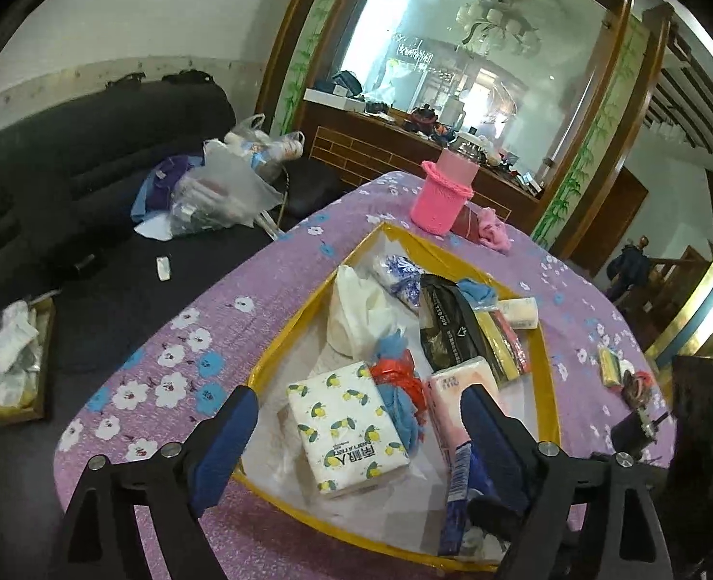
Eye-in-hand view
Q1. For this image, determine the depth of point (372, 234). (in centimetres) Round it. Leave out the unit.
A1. 33

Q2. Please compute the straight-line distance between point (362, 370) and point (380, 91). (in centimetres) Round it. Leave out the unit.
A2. 155

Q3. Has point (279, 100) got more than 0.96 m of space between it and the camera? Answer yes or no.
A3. Yes.

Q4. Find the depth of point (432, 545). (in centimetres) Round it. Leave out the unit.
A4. 13

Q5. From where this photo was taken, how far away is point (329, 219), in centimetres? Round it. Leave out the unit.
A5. 40

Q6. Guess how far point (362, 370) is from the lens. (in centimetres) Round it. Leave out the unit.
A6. 19

